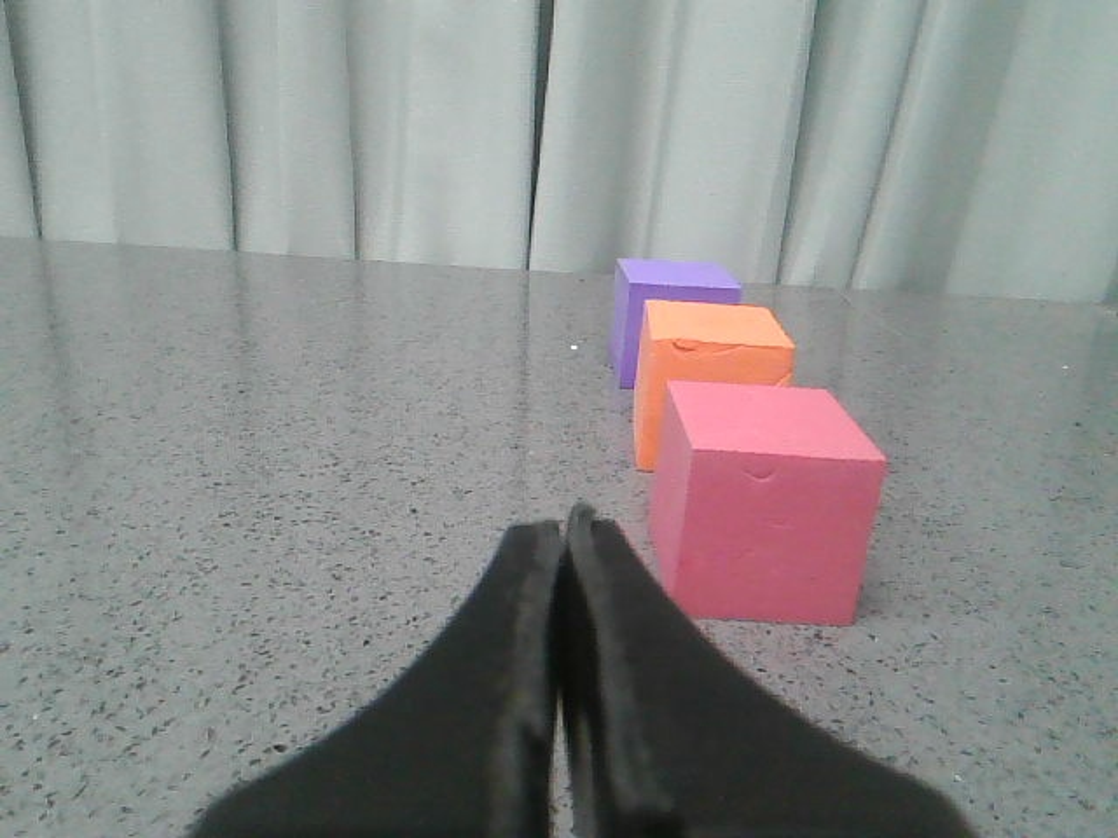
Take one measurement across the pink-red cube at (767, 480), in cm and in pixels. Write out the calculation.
Actual size ≈ 8.1 cm
Endpoints: (760, 620), (773, 387)
Size in the image = √((773 - 760)² + (620 - 387)²) = 233 px
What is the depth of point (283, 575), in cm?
28.5
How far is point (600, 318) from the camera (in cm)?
59.7
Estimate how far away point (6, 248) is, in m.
0.645
